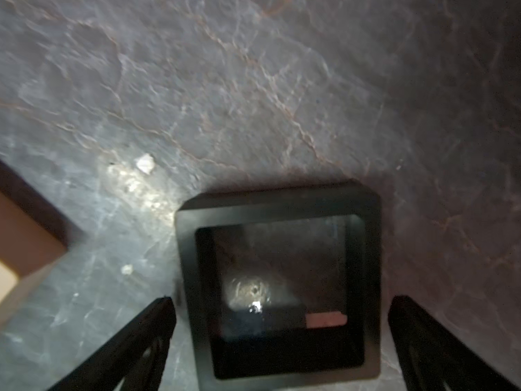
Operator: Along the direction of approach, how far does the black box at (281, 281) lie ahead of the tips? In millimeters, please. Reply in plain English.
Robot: The remaining forward travel before the fingers are even with the black box at (281, 281) is 11 millimeters.
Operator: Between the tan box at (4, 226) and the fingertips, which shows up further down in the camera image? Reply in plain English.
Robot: In the camera image, the fingertips appear further down.
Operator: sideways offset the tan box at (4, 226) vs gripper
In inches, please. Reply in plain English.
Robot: With respect to the gripper tips, the lateral displacement of the tan box at (4, 226) is 4.0 inches left.
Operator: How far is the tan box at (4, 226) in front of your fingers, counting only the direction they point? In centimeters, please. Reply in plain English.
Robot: For the fingertips to be even with the tan box at (4, 226), the arm must advance 0.5 centimeters.
